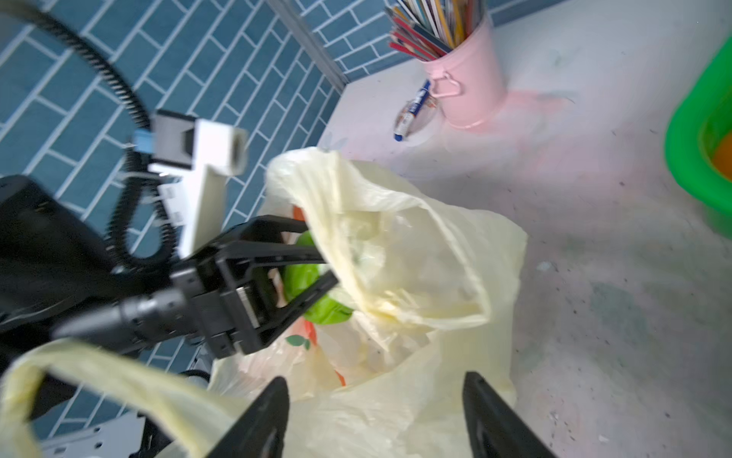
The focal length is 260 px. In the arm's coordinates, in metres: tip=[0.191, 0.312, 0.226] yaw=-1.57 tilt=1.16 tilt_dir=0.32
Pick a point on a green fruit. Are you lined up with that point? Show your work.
Green fruit: pixel (305, 277)
Spot straight below the gripper: (506, 407)
Error right in the image ≈ -0.068 m
Error up in the image ≈ 0.068 m
Image right, in the arm's axes = (cos(yaw), sin(yaw)) = (cos(-1.57), sin(-1.57)) = (0.001, -1.000)
Image up, in the arm's axes = (-sin(yaw), cos(yaw)) = (1.000, 0.001)
Move = error right × image right + error up × image up = -0.068 × (0.001, -1.000) + 0.068 × (1.000, 0.001) = (0.068, 0.068) m
Target = tip + move = (0.191, 0.312) + (0.068, 0.068) = (0.259, 0.380) m
Distance to move = √(0.068² + 0.068²) = 0.096 m
Lined up (within 0.02 m)? 0.096 ≥ 0.02, so no
